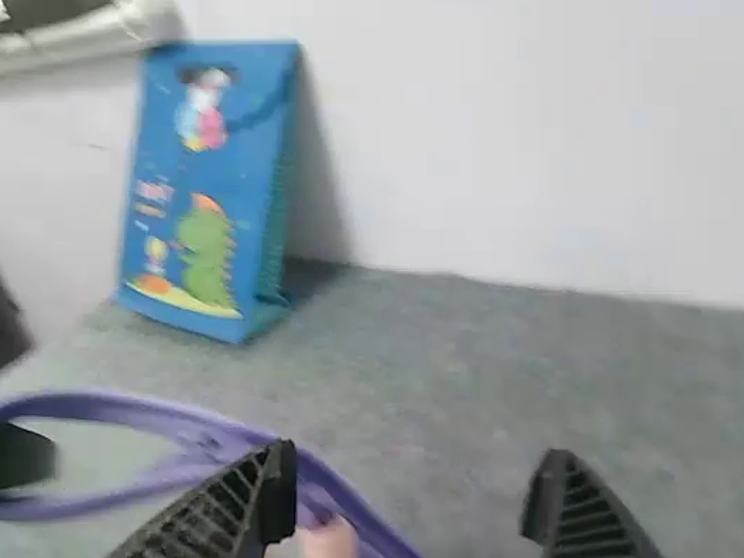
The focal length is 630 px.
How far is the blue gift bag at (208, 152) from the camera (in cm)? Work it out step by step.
Real size: about 26.2 cm
Edges: (202, 333), (212, 43)
Size in the image = sqrt((212 - 202)^2 + (333 - 43)^2) = 290 px
Depth = focal length * real size / size in the image = 630 * 26.2 / 290 = 56.9 cm
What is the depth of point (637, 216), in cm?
45.8
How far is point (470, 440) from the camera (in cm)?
41.6
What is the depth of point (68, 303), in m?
1.096
